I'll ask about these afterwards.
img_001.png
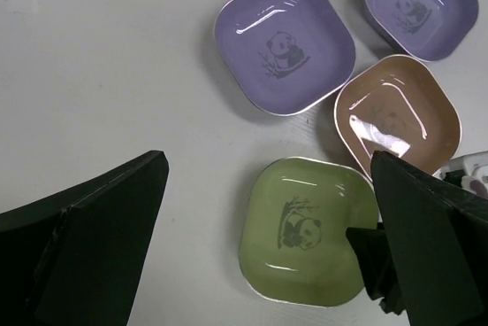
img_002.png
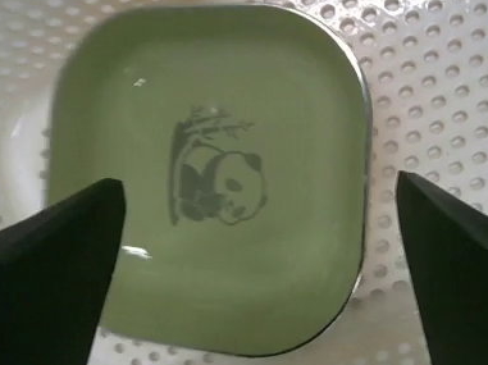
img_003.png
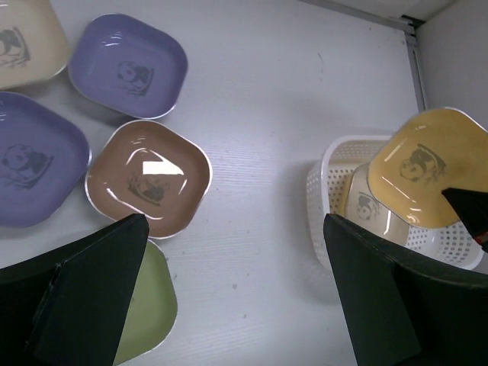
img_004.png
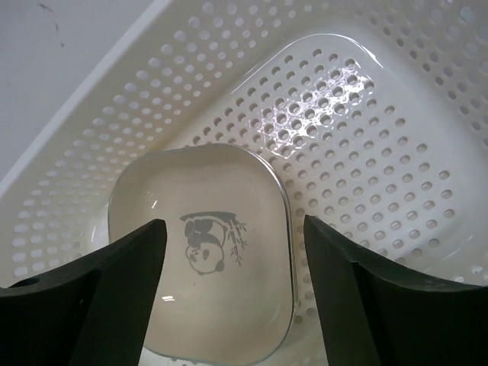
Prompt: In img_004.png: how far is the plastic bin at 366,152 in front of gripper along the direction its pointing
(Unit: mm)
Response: 64 millimetres.

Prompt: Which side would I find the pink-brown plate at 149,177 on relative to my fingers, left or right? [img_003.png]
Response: Left.

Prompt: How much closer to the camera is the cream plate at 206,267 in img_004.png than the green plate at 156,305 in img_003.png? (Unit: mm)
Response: 157 millimetres.

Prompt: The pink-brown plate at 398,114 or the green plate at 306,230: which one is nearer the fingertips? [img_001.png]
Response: The green plate.

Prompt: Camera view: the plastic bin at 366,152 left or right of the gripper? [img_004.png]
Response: Right.

